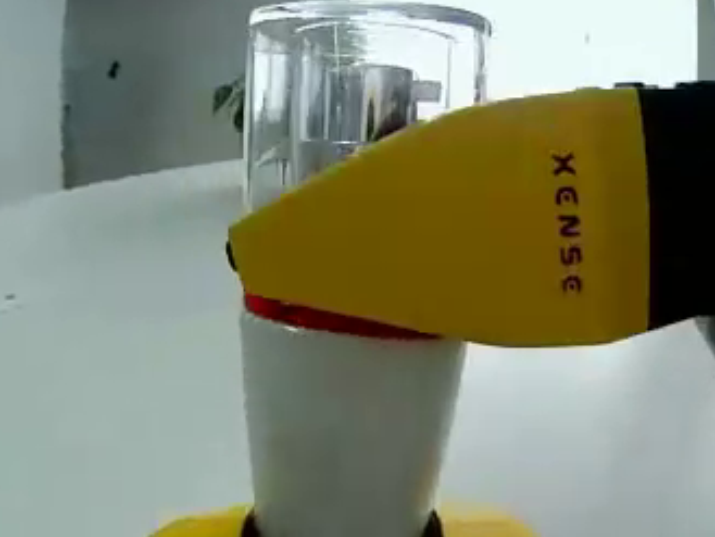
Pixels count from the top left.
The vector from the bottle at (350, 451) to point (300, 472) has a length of 1.1 cm.
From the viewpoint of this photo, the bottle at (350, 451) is 7.2 cm away.
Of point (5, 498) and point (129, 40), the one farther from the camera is point (129, 40).
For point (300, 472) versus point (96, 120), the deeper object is point (96, 120).
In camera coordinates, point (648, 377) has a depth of 28.5 cm.
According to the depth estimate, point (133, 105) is 273.0 cm from the camera.
